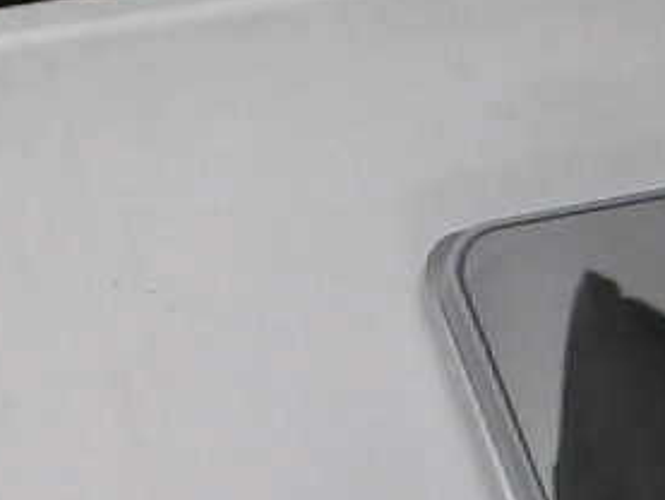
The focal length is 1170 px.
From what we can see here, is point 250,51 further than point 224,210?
Yes

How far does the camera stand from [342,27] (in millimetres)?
499

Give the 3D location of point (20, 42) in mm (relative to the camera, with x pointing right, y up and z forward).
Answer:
(-129, 85, 473)

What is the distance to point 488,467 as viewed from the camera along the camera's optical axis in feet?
1.35

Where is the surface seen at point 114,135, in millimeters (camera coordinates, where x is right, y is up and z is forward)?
(-86, 44, 458)

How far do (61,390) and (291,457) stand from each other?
0.08 metres

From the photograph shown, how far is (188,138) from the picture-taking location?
1.516 feet

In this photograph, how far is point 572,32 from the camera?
51.4 cm

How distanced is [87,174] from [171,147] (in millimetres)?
35

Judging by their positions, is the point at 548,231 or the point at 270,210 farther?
the point at 270,210

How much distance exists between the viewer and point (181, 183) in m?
0.45

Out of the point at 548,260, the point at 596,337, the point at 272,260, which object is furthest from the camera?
the point at 272,260

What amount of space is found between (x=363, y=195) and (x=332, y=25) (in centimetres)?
8.5

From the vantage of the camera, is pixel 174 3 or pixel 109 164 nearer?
pixel 109 164

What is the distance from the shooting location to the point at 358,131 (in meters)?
0.47

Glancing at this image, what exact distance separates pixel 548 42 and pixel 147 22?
0.17 m

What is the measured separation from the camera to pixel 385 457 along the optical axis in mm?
414

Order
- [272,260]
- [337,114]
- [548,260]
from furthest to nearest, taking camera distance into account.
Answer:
[337,114] > [272,260] > [548,260]

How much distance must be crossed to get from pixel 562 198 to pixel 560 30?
8.6 cm

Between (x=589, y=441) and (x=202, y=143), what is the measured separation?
36.4 cm

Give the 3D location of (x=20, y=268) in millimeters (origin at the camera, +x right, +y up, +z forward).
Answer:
(-114, -7, 427)

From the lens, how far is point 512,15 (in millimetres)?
514

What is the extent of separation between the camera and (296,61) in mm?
488
